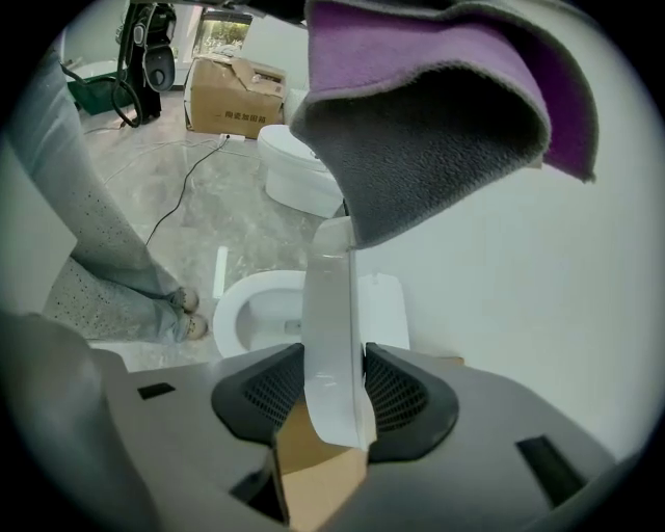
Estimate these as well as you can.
Check whether the distance from the camera to the bowl at (255,312) is below 400 millimeters. No.
Camera distance of pixel (421,307)? About 723 millimeters from the camera.
Compare the depth of pixel (205,344) and pixel (304,161). Which is farther? Pixel (304,161) is the more distant one.
